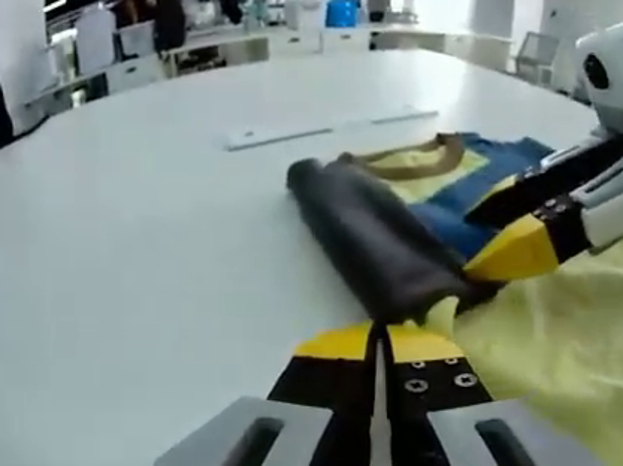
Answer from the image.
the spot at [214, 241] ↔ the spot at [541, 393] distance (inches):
9.0
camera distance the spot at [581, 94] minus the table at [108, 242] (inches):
51.0
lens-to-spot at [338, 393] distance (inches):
3.1
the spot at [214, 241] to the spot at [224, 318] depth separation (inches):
2.1
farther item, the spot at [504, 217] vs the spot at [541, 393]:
spot at [504, 217]
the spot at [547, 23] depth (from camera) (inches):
108.8
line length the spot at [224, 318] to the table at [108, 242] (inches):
5.7
